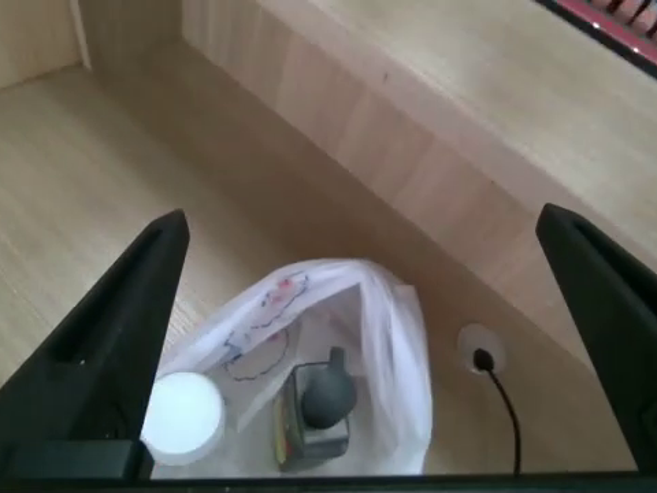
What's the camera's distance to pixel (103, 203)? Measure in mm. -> about 412 millimeters
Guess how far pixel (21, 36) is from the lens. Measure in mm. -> about 411 millimeters
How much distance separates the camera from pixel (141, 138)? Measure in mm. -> about 459 millimeters
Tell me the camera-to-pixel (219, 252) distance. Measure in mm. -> about 410 millimeters
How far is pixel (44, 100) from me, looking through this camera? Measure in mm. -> about 454 millimeters
